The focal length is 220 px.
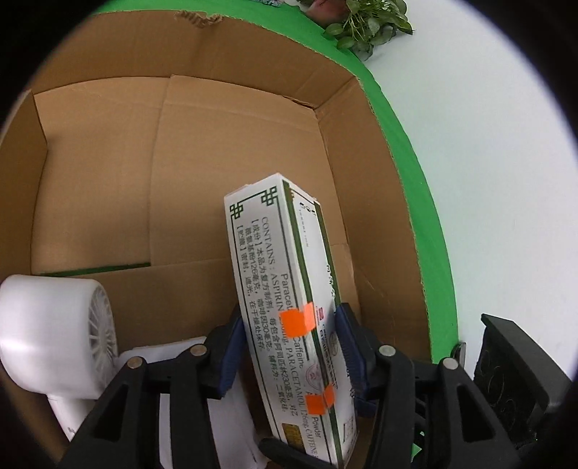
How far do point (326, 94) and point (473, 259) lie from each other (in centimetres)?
48.2

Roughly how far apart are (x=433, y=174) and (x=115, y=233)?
0.607m

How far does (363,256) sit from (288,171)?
0.326 feet

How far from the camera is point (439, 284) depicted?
0.371 metres

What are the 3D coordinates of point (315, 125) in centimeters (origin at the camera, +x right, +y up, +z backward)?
(2.8, 13.2, -21.7)

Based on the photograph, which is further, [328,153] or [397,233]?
[328,153]

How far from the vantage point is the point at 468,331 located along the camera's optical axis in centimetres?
39.9

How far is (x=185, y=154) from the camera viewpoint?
0.437 ft

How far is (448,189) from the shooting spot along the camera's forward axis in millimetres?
426

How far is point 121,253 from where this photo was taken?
0.100m

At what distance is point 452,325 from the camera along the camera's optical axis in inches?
15.46

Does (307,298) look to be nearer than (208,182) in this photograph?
Yes

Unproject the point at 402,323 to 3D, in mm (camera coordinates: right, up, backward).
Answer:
(94, -65, -162)

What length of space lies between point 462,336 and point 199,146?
0.657 m

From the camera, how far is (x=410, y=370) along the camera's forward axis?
0.201ft

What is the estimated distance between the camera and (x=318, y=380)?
8.3 cm

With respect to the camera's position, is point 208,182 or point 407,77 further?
point 407,77
